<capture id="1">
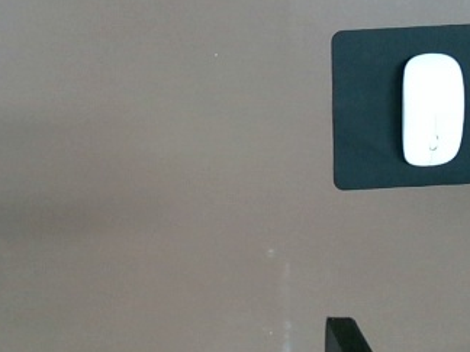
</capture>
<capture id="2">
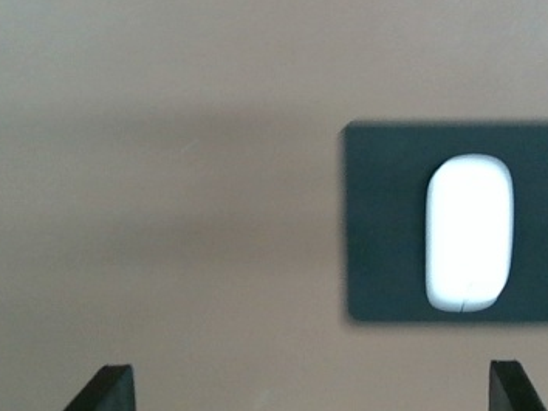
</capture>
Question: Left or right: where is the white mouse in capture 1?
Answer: right

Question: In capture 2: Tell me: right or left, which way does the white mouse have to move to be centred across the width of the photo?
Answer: left

